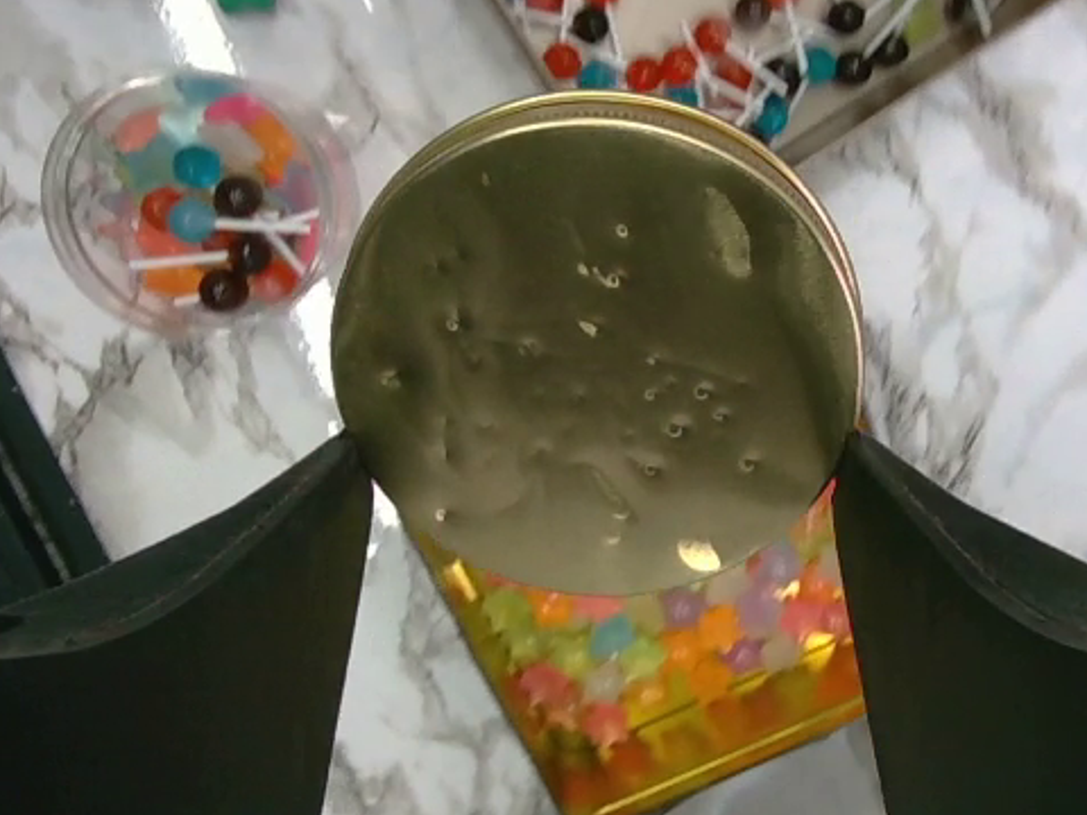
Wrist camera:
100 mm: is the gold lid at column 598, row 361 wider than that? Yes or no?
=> no
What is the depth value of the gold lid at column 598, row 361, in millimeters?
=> 135 mm
